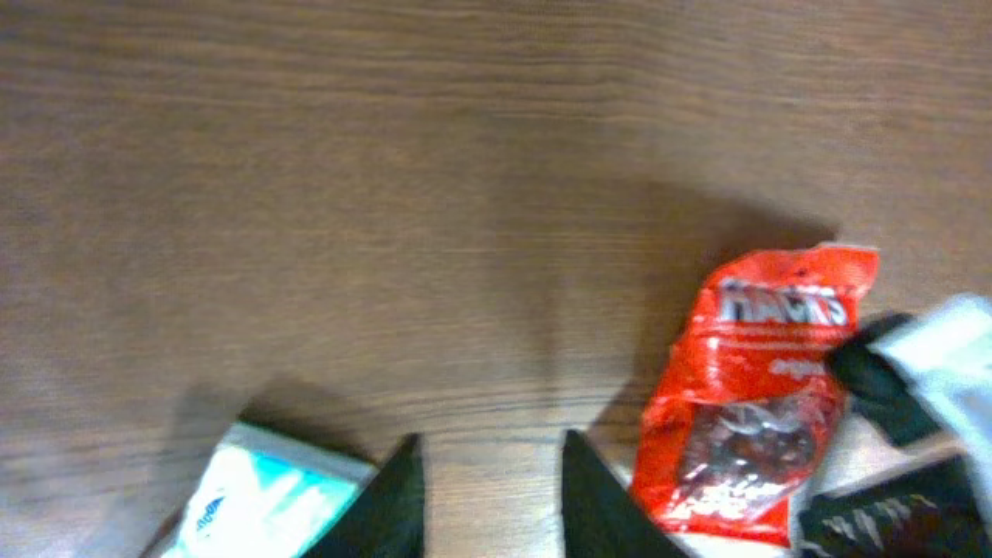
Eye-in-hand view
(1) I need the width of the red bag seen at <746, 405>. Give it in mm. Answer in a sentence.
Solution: The span of the red bag seen at <746, 405> from edge to edge is 89 millimeters.
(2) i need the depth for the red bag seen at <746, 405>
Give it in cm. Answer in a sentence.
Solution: From where the picture was taken, the red bag seen at <746, 405> is about 23.7 centimeters away.
